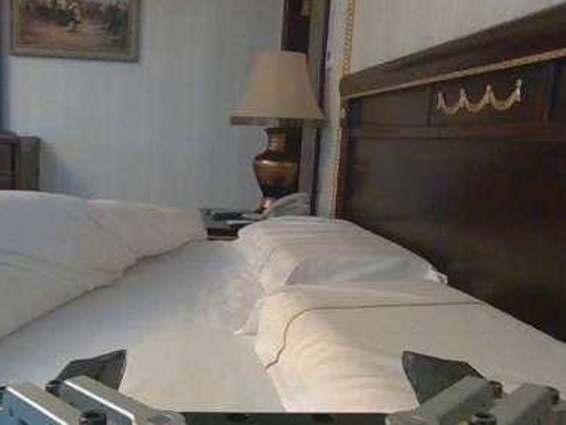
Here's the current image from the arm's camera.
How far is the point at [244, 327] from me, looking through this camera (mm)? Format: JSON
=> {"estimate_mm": 1105}
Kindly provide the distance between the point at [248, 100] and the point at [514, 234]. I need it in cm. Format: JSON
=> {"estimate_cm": 165.0}
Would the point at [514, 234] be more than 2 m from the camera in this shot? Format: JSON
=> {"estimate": false}
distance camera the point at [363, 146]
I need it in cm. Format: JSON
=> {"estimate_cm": 204.8}
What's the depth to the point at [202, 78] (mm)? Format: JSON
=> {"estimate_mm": 3807}
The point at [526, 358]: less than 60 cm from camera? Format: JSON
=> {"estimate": false}
